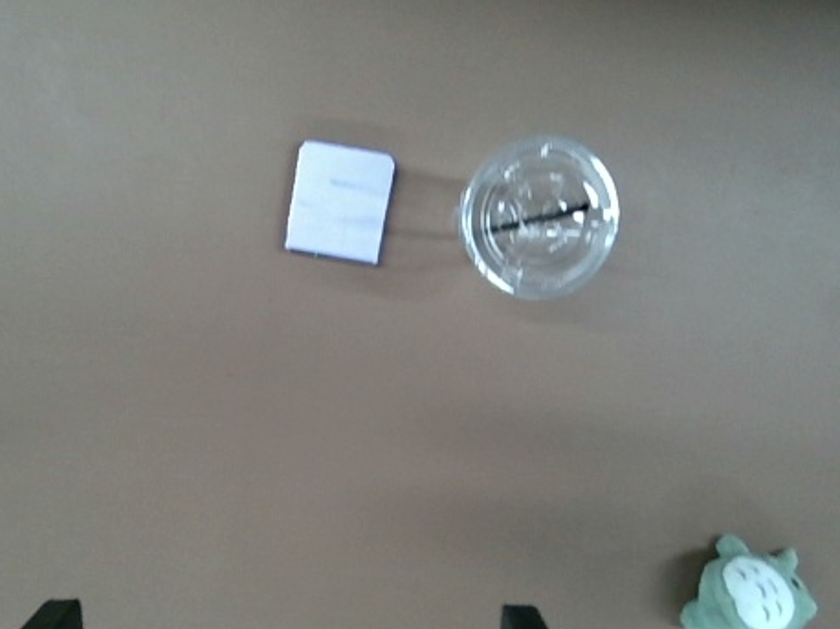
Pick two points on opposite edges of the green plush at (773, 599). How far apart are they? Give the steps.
Physical size: about 10.2 cm
Edges: (702, 580), (815, 610)
Size in the image = sqrt((815 - 702)^2 + (610 - 580)^2) = 117 px
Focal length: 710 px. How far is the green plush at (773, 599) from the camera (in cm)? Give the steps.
Depth = focal length * physical size / size in the image = 710 * 10.2 / 117 = 61.9 cm
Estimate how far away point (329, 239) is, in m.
0.56
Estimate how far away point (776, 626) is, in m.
0.58
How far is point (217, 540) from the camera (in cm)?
62.2
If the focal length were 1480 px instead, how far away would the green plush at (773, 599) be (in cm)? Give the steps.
Depth = focal length * physical size / size in the image = 1480 * 10.2 / 117 = 129.0 cm
